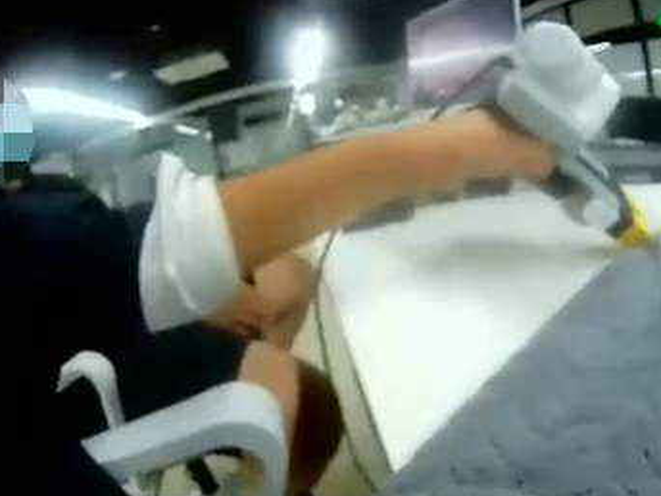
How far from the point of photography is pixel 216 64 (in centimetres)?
417.6

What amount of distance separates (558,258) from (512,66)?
0.539 feet

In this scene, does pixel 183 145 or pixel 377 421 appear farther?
pixel 183 145

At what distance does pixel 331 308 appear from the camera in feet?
0.984

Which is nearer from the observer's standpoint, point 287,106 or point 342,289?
point 342,289

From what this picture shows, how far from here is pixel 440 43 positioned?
72.8 cm

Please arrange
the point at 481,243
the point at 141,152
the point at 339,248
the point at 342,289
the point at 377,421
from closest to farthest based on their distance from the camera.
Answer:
the point at 377,421
the point at 342,289
the point at 481,243
the point at 339,248
the point at 141,152

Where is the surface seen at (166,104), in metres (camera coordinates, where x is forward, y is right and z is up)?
(4.316, -1.892, 1.750)

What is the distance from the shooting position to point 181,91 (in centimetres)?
429.4

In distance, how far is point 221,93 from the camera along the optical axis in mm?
4342

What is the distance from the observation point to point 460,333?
215mm

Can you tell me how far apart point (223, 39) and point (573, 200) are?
451.0 cm

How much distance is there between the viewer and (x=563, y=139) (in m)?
0.228

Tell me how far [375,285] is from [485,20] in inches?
22.36

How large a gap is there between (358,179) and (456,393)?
6.10 inches

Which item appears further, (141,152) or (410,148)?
(141,152)

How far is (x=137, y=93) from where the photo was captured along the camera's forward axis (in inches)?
165.49

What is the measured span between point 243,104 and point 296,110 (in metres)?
0.610

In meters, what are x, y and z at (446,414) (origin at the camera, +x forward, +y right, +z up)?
(0.151, 0.048, -0.066)

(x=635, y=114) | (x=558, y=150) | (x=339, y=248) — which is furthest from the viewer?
(x=635, y=114)

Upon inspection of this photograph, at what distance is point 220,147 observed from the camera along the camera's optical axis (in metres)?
4.391

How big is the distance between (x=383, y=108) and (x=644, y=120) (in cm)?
253.8

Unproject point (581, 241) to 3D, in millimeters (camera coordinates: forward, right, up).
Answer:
(341, 238, 17)
